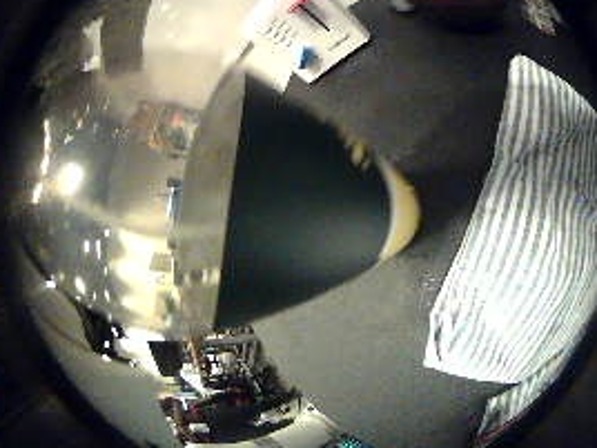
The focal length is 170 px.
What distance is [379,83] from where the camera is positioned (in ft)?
0.531

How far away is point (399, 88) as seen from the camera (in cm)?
14.0

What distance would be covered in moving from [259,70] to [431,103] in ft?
2.924

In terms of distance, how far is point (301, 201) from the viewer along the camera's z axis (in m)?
0.036

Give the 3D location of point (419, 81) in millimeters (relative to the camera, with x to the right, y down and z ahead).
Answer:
(143, -161, 118)

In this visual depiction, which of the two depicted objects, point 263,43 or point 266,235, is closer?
point 266,235

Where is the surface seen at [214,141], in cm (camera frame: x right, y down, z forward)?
(-1.8, -1.7, 3.0)

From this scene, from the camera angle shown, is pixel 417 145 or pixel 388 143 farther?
pixel 388 143

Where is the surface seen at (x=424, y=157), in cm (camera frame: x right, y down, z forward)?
(12.1, -6.0, 12.5)

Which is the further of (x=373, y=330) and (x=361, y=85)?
(x=361, y=85)

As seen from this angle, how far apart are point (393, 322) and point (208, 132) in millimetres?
196

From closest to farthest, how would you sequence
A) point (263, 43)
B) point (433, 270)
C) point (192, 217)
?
point (192, 217)
point (433, 270)
point (263, 43)

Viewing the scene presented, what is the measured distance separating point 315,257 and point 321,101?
323 millimetres

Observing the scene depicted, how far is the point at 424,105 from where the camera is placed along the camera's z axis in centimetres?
11.9

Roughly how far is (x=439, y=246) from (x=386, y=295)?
0.230 ft

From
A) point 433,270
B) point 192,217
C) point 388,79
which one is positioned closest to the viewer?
point 192,217

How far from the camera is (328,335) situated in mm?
199

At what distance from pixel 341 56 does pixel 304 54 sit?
71mm

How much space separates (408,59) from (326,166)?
254 mm

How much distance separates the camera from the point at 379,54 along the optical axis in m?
0.156

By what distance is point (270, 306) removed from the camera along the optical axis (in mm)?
44

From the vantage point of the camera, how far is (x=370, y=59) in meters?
0.170

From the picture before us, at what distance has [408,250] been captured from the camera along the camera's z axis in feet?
0.449
